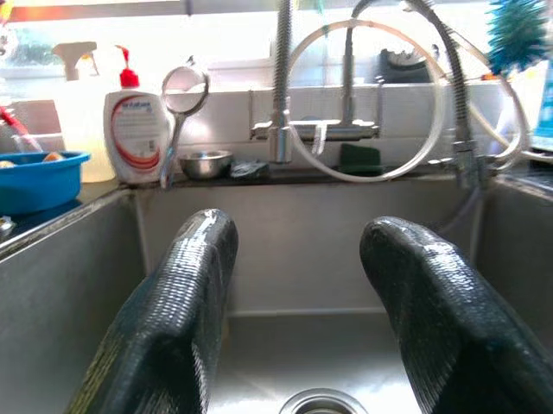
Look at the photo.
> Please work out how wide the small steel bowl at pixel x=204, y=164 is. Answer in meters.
0.071 meters.
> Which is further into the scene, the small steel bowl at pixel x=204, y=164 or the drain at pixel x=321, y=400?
The small steel bowl.
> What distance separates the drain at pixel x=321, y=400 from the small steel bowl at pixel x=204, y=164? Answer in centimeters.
34.3 centimeters.
